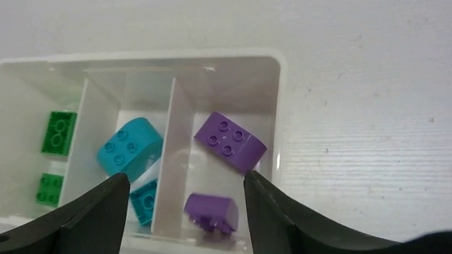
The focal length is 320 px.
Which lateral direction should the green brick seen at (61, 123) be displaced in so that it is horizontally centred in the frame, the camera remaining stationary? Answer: right
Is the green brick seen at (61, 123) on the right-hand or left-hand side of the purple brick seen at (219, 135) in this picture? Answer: left
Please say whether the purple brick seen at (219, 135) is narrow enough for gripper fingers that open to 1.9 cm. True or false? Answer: false
